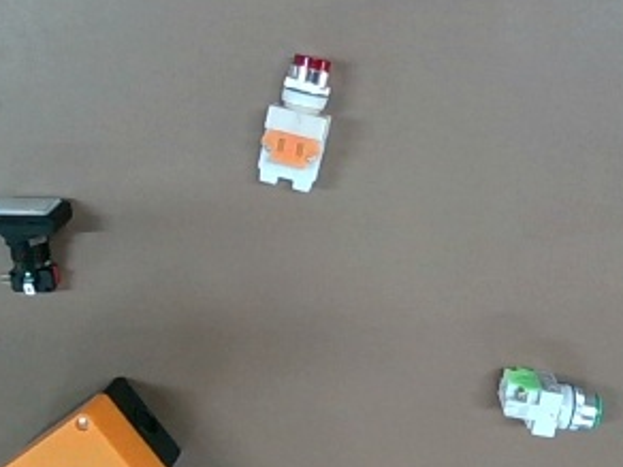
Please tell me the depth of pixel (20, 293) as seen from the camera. 581 mm
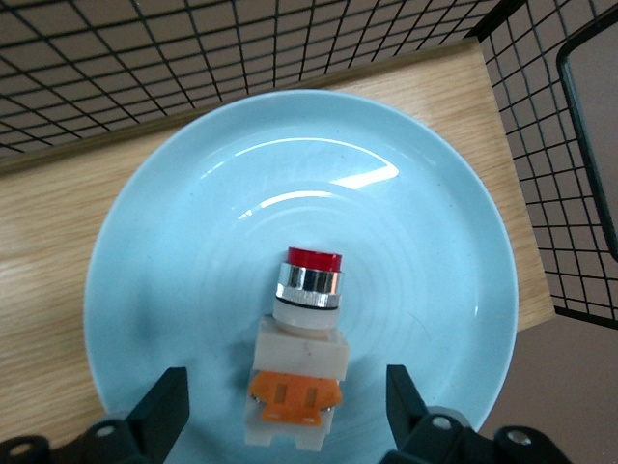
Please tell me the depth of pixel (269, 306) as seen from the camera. 168 mm
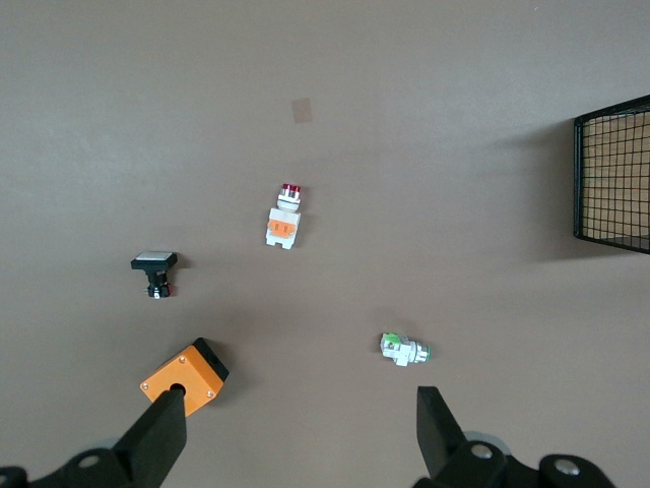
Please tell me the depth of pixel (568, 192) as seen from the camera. 512 mm
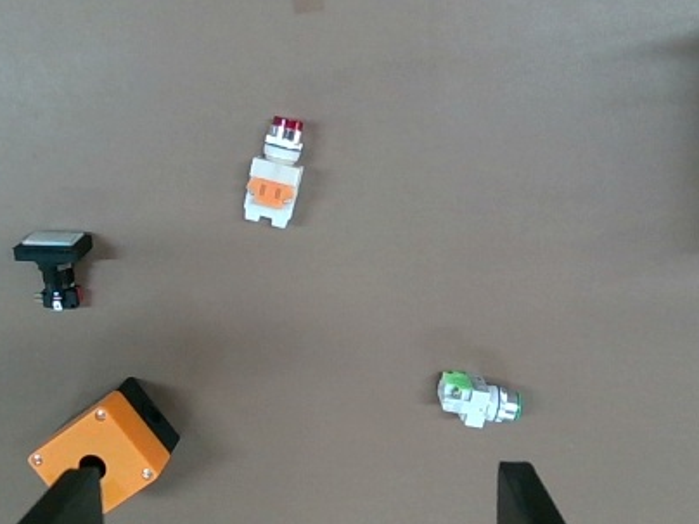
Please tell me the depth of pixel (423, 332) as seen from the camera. 554 mm
